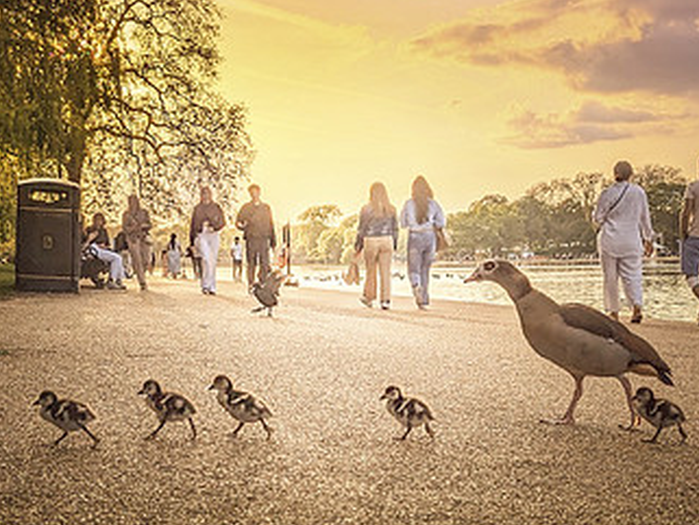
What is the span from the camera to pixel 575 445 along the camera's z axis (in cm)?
693

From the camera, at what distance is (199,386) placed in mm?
9991

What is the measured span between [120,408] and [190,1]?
3137cm

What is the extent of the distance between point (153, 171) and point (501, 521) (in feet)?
114

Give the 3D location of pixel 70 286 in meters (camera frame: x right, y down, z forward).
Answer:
(-6.95, 0.60, 24.90)

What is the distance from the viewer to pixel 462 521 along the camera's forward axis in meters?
5.01

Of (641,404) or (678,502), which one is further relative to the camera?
(641,404)

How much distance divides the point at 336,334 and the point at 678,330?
600cm

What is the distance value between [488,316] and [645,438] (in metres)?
12.7

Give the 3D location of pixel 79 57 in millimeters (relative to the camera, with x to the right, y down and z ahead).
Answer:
(-7386, -5603, 27395)

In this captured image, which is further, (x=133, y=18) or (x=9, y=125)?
(x=133, y=18)

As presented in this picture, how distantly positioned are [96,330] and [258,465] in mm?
9780

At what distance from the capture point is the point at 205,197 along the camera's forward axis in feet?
74.7

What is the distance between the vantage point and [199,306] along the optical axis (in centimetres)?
2204

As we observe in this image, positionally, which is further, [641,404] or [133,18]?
[133,18]

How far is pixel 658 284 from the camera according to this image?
137 feet

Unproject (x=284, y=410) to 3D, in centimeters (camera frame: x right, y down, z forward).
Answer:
(-57, 130, 867)

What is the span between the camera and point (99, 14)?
95.7 ft

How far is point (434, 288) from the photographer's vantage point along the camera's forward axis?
4188cm

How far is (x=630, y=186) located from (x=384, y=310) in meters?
8.04

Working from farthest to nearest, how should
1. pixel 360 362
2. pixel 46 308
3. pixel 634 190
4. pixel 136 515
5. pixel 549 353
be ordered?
1. pixel 46 308
2. pixel 634 190
3. pixel 360 362
4. pixel 549 353
5. pixel 136 515

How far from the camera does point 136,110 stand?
37.0 m

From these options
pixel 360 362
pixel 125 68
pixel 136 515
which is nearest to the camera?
pixel 136 515
